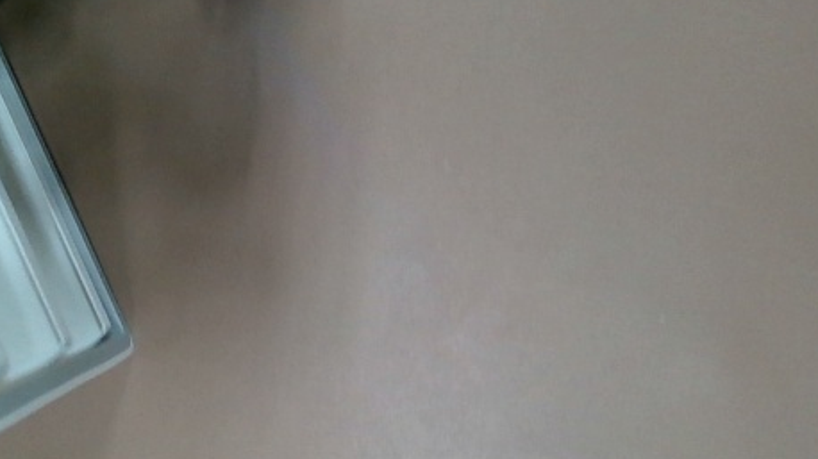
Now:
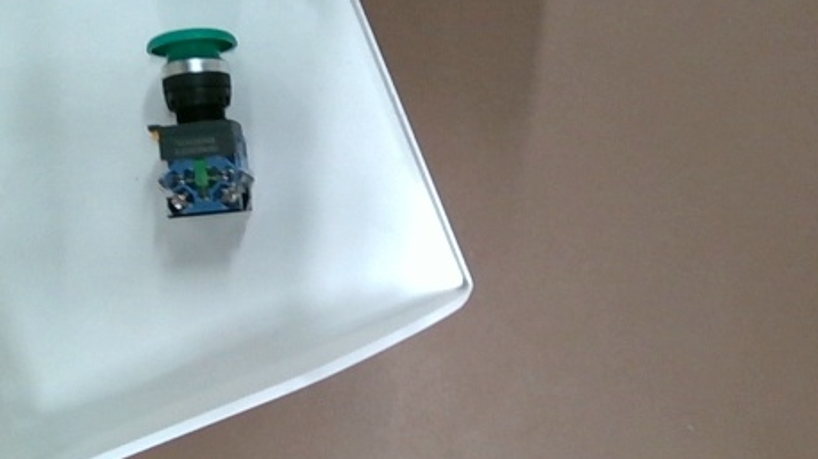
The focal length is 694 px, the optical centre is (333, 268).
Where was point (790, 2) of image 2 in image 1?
out of view
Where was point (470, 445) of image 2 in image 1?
[455, 344]
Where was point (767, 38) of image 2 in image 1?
out of view
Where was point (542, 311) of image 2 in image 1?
[515, 214]
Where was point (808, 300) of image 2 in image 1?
[767, 190]
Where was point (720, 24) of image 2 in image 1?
out of view
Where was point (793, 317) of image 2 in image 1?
[754, 206]
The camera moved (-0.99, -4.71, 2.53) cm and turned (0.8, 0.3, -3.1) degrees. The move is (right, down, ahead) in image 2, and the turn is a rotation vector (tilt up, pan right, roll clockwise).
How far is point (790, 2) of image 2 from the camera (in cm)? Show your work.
Same point in image 1: out of view, so can't triangulate
Estimated depth ≈ 39.6 cm
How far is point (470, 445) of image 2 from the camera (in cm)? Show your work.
Same point in image 1: (455, 344)
Lens distortion: small
Corrected for the turn = (455, 344) rotated by (-0.8, -0.3, 3.1) degrees = (447, 360)
Shift in y = 360 - 445 = -85 px
Pixels from centre = 360 - 268 = 92 px
Depth = (focal length * move down - pixels from centre * move ahead) / shift = (694 * (-4.71) - 92 * 2.53) / (-85) = (-3268.74 - 232.76) / (-85) = -3501.5 / (-85) = 41.2 cm
